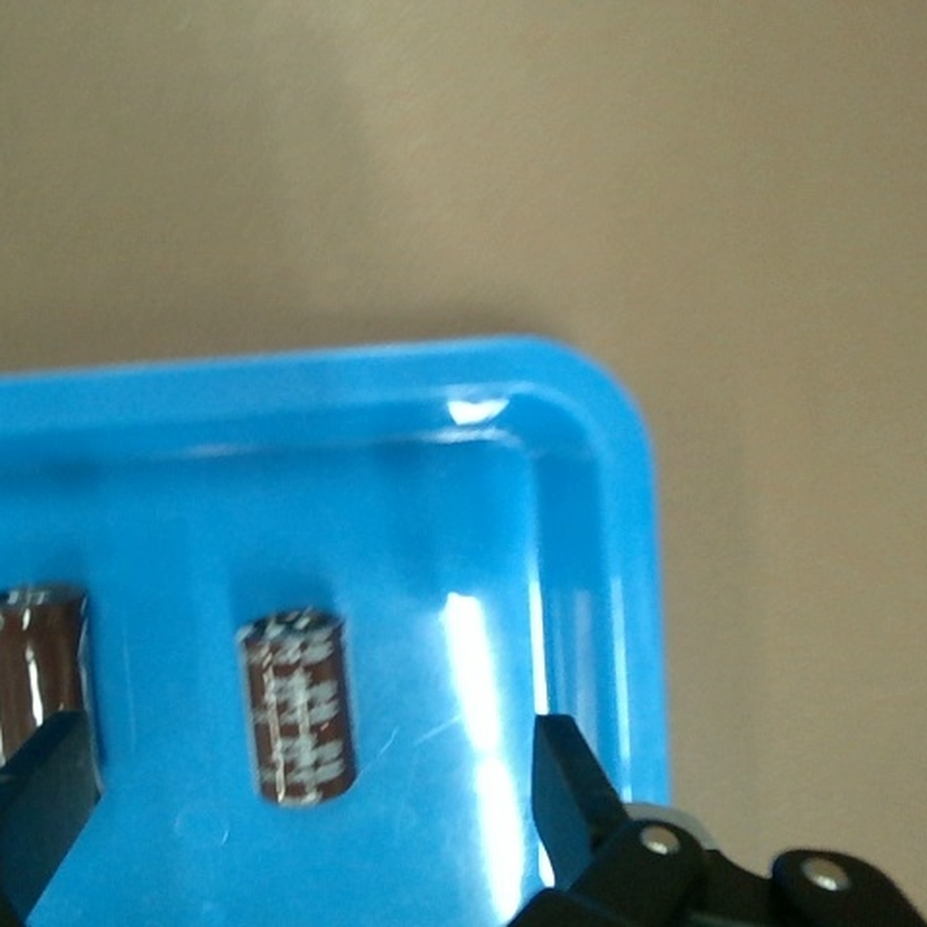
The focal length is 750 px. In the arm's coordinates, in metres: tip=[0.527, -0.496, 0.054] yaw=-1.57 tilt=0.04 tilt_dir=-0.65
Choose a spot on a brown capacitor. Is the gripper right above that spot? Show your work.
Brown capacitor: at (298, 707)
Going straight down, the gripper lands at: (318, 697)
Gap right in the picture ≈ -0.005 m
Gap up in the picture ≈ -0.003 m
Picture right, in the arm's axes = (cos(yaw), sin(yaw)) = (cos(-1.57), sin(-1.57)) = (0.001, -1.000)
Picture up, in the arm's axes = (-sin(yaw), cos(yaw)) = (1.000, 0.001)
Move = gap right × picture right + gap up × picture up = -0.005 × (0.001, -1.000) + (-0.003) × (1.000, 0.001) = (-0.003, 0.005) m
Goal = tip + move = (0.527, -0.496) + (-0.003, 0.005) = (0.524, -0.491) m
Length of the move = √((-0.003)² + 0.005²) = 0.006 m
Lined up (within 0.02 m)? 0.006 < 0.02, so yes
